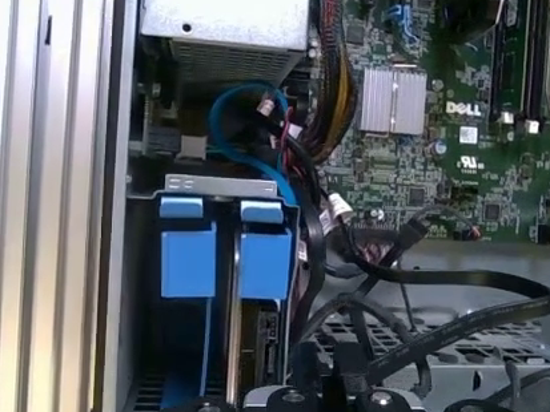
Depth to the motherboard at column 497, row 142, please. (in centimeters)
Approximately 36.7 centimetres.
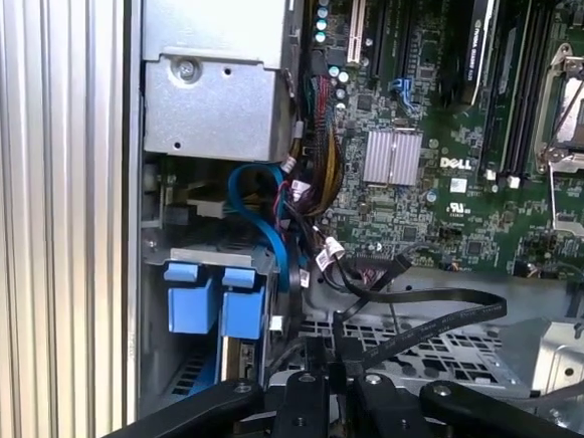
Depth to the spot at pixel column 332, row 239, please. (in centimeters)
Approximately 33.8 centimetres.
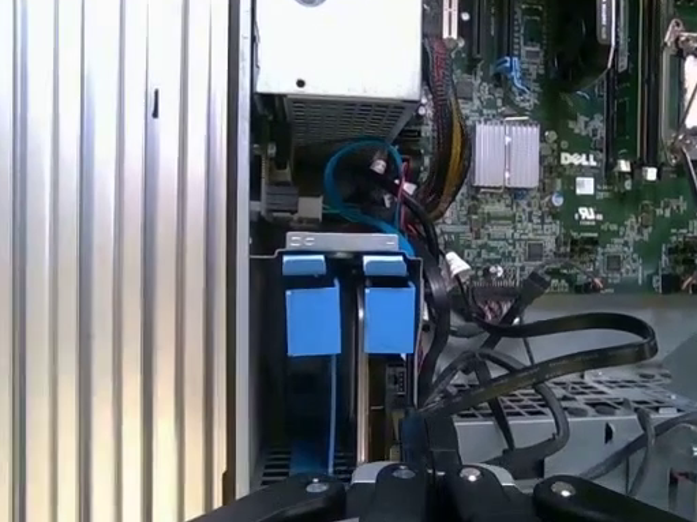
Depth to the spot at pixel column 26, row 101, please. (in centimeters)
Approximately 35.0 centimetres.
